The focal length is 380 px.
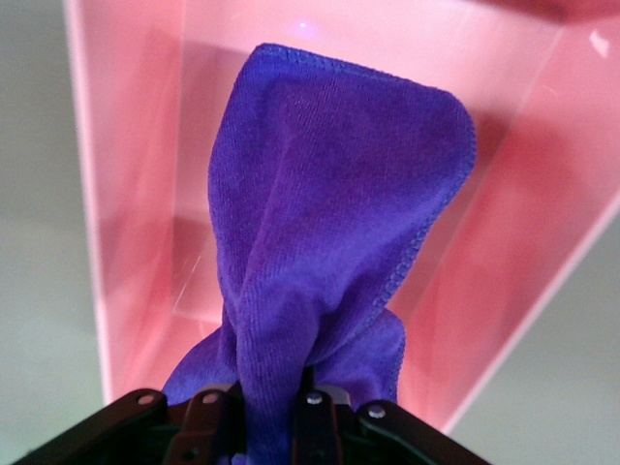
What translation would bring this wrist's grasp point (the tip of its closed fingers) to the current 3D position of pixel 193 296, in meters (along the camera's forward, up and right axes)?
(0.165, 0.004, -0.094)

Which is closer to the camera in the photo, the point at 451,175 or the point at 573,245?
the point at 451,175

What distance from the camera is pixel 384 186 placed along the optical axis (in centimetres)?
14.0

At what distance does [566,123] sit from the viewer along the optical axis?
205 mm

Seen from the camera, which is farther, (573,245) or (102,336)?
(102,336)

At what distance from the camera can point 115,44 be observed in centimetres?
15.6

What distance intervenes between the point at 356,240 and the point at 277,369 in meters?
0.053

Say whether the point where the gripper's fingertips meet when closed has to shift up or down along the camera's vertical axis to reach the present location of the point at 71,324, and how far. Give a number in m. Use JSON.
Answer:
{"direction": "down", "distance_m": 0.026}

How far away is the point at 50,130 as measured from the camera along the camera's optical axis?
0.252 metres

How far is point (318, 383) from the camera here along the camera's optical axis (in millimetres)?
140

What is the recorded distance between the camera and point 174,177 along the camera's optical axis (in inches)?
10.52

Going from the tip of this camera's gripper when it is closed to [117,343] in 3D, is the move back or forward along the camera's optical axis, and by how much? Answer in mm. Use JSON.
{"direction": "forward", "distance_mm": 73}

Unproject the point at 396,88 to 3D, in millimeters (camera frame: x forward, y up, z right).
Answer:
(155, 61, 35)

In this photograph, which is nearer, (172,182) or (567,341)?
(172,182)

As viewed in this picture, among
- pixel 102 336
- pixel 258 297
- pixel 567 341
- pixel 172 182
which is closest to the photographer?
pixel 258 297

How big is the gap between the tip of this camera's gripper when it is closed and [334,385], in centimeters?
3.0

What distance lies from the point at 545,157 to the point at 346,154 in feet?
0.461

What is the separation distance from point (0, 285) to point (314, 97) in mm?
339

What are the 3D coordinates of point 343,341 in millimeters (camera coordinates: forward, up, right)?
(141, -40, 12)

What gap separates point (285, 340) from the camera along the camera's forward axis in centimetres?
12.9

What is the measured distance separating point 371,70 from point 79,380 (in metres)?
0.427

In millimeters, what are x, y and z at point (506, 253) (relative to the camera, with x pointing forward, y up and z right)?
(233, -12, 121)

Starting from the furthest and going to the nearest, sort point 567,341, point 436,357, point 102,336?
point 567,341 > point 436,357 > point 102,336

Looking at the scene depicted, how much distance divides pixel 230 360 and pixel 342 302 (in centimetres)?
4.8

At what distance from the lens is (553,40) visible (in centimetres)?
22.2

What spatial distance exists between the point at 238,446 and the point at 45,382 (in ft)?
1.384

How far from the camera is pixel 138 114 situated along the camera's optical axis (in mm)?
192
